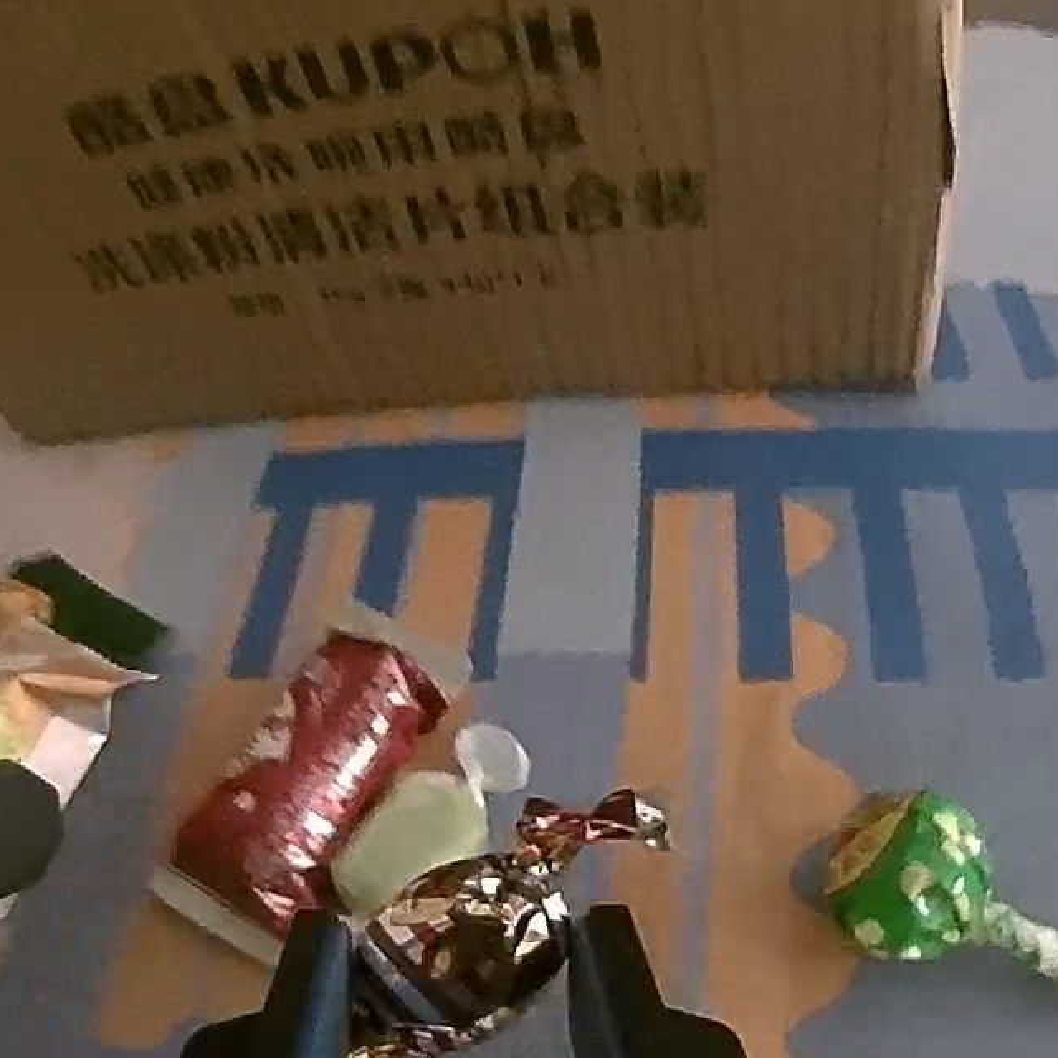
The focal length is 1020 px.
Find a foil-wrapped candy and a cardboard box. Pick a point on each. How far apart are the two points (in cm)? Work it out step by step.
Foil-wrapped candy: pixel (467, 944), depth ≈ 11.0 cm
Cardboard box: pixel (476, 42), depth ≈ 14.6 cm
Offset in the image plane ≈ 13.4 cm
Depth offset = 14.6 − 11.0 = 3.6 cm
Total distance = √(offset in the image plane² + depth offset²) = √(13.4² + 3.6²) = 13.9 cm
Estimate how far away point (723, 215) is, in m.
0.169
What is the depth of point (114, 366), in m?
0.226
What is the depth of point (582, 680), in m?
0.179
